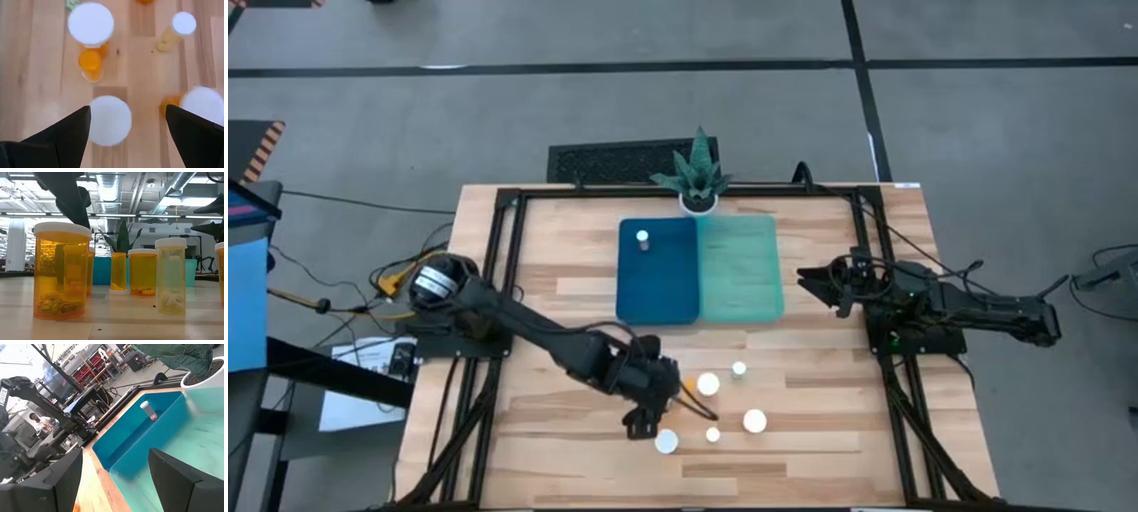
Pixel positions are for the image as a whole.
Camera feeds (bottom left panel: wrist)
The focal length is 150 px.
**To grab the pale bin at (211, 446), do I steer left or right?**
right

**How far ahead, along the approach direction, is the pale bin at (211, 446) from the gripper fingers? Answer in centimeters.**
about 14.8 cm

